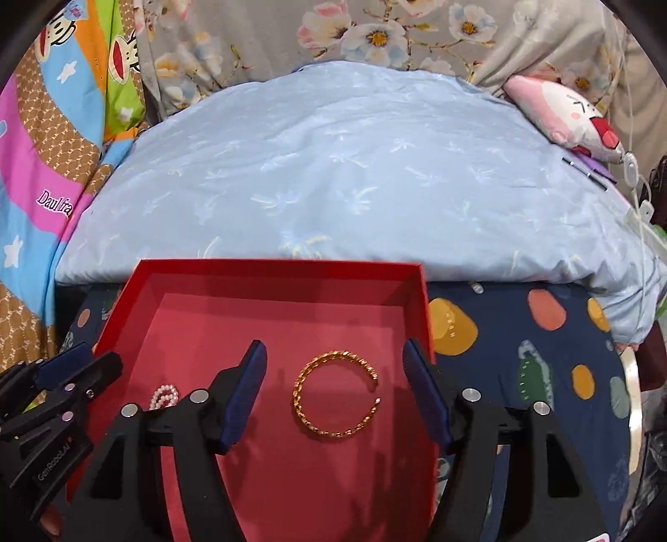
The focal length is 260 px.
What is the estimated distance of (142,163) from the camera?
0.370m

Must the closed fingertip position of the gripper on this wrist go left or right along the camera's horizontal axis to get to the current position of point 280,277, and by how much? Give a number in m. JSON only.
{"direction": "left", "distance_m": 0.040}

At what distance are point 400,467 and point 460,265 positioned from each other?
0.155 metres

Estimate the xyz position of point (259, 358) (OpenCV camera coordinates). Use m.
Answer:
(-0.032, 0.033, 0.104)

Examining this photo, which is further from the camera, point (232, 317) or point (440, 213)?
point (440, 213)

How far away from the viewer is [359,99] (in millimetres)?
479

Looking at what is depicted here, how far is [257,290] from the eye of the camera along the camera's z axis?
7.79 inches

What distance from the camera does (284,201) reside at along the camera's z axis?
0.239 m

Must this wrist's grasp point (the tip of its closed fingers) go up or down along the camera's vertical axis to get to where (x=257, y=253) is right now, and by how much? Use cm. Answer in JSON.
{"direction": "up", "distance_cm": 5.8}

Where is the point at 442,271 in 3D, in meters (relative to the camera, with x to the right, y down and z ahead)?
(0.086, -0.007, 0.194)

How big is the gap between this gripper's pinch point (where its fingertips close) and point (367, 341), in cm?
5.8

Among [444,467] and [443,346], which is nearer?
[444,467]

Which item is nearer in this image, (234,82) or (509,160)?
(509,160)

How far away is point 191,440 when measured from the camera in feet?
0.173

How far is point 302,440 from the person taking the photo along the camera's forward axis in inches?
5.56

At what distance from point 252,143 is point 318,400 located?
0.362m

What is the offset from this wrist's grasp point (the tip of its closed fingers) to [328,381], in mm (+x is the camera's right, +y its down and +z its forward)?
(-6, 31, 36)

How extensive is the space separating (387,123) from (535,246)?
31.9cm

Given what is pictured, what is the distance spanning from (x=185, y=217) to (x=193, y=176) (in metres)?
0.101

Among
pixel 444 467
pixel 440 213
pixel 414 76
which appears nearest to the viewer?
pixel 444 467

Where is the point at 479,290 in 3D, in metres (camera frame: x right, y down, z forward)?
(0.124, 0.008, 0.198)

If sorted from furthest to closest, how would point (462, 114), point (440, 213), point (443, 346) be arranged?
point (462, 114) → point (440, 213) → point (443, 346)

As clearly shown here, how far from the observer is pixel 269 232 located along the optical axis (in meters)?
0.213

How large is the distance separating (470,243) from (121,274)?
347mm

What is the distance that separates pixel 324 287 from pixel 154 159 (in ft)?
1.498

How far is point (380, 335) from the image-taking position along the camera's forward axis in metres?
0.184

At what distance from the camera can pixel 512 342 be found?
16.7 cm
